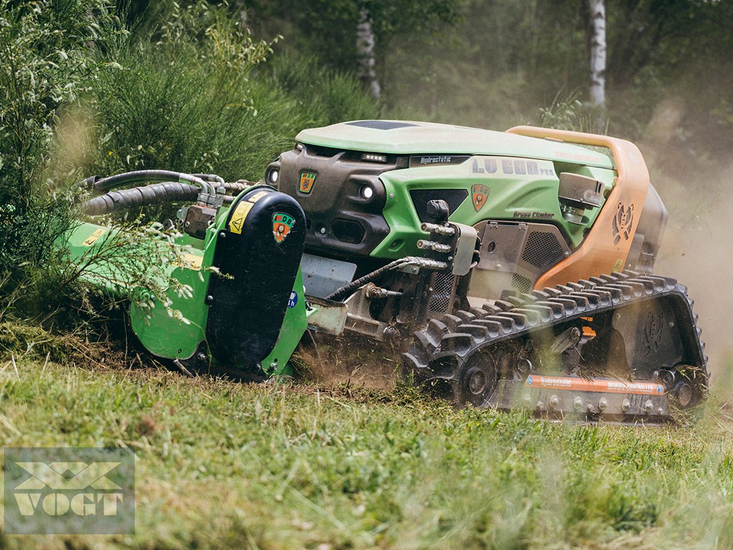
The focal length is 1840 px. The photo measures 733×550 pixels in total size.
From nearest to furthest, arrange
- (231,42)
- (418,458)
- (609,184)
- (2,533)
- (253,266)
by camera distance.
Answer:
(2,533)
(418,458)
(253,266)
(609,184)
(231,42)

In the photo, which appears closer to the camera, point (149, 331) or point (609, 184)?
point (149, 331)

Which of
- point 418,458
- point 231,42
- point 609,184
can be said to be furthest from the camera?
point 231,42

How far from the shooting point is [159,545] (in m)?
5.70

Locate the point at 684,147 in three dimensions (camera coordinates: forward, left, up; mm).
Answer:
(43065, -7428, 2981)

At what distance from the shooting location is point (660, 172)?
37.4m

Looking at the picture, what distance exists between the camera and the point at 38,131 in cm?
1071

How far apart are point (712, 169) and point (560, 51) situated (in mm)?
13162

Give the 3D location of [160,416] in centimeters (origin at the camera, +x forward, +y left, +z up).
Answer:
(774, 86, -59)

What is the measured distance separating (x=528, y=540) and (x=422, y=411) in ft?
11.4

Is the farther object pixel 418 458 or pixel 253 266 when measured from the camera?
pixel 253 266

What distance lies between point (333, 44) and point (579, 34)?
42.3 ft

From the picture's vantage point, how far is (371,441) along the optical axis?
8.06 m

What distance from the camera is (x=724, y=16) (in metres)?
43.8

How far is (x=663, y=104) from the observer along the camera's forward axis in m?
44.8

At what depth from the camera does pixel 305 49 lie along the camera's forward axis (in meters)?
37.0

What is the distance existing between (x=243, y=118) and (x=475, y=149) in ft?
20.2

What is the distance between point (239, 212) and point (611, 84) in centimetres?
3833

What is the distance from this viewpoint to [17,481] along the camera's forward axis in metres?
6.28

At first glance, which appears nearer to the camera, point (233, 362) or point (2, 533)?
point (2, 533)

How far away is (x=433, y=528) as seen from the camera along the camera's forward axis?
629 centimetres

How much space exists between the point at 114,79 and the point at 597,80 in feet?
59.8

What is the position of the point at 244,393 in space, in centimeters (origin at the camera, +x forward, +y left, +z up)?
(941, 62, -60)
